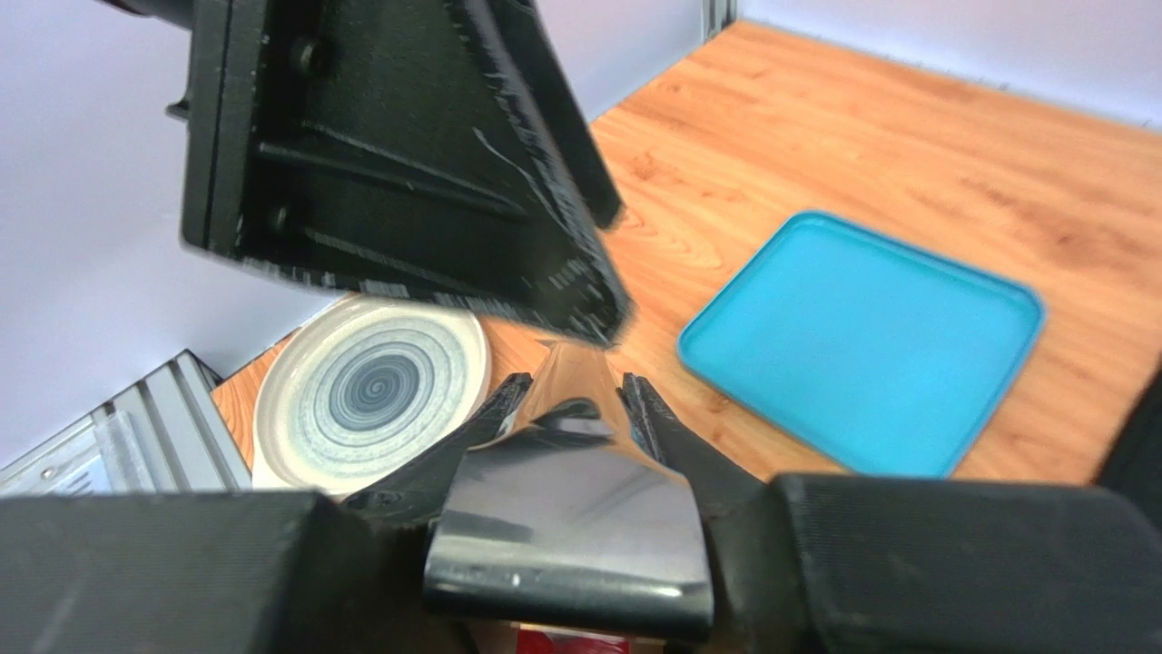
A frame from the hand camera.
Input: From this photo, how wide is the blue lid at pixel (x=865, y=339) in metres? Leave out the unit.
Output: 0.190
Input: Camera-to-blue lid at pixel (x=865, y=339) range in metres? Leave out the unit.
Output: 0.406
